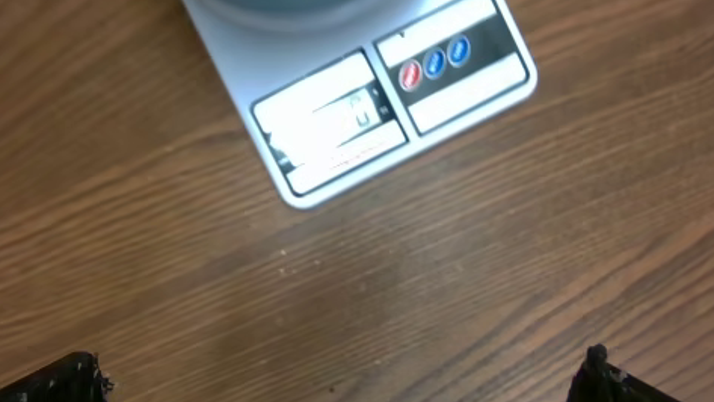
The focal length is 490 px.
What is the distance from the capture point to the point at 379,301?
0.896 feet

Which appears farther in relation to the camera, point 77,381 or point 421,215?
point 421,215

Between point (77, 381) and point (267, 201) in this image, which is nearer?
point (77, 381)

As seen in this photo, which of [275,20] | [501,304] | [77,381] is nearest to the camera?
[77,381]

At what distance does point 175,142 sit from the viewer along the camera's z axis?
0.917ft

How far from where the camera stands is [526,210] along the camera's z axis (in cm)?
27.6

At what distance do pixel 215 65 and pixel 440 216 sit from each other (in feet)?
0.483

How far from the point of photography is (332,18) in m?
0.251

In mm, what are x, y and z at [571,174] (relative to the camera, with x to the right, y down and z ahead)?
(120, -15, 277)

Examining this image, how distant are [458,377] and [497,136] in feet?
0.444

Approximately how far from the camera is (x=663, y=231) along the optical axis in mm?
275

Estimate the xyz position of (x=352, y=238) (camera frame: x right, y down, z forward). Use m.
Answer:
(-0.003, 0.021, 0.275)

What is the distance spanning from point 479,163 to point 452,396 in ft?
0.425

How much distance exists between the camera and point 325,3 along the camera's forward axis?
0.745 feet

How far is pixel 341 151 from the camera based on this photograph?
0.262 meters

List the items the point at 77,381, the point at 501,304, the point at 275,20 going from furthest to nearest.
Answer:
the point at 501,304 > the point at 275,20 > the point at 77,381

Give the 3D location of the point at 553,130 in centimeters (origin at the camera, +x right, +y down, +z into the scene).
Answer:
(11.0, -3.9, 27.9)

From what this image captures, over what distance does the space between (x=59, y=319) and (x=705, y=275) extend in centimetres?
36.4

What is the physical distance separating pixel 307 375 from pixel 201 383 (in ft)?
0.196

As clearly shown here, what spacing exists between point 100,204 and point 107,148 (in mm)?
33

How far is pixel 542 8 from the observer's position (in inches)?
11.17

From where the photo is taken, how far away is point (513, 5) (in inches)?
11.18
